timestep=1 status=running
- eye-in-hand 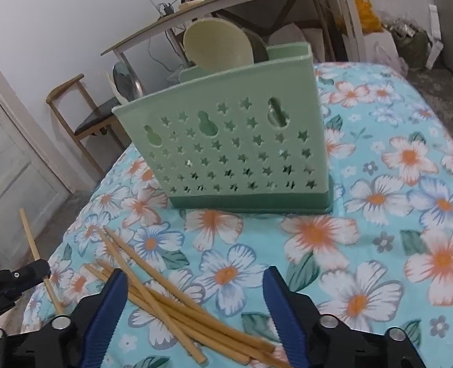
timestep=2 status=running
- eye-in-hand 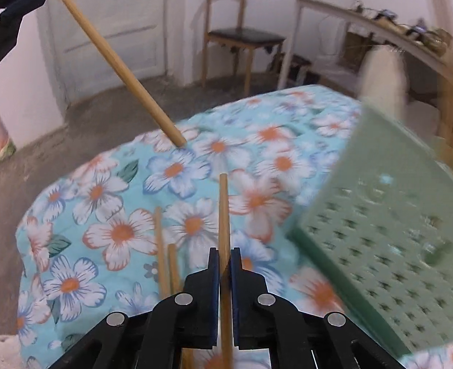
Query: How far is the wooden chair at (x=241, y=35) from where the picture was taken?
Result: 107.0 centimeters
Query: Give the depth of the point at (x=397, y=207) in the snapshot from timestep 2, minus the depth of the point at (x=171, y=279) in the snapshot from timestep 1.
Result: -11.3 centimeters
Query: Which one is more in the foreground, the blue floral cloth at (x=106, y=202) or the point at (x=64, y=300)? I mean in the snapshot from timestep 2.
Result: the point at (x=64, y=300)
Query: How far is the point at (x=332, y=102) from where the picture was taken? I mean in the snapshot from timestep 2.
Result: 36.3 centimeters
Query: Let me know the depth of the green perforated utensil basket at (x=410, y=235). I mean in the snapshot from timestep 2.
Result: 9.5 centimeters
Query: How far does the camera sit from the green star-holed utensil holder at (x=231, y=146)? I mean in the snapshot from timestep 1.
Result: 20.7 centimeters
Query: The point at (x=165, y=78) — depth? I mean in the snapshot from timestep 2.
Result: 149.1 centimeters
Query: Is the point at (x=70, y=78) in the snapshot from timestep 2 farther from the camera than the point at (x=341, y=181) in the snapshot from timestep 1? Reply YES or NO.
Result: YES
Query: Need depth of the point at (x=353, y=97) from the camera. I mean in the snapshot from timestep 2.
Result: 95.7 centimeters
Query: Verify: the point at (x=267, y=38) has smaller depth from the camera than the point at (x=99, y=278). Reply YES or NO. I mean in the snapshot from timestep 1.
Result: NO
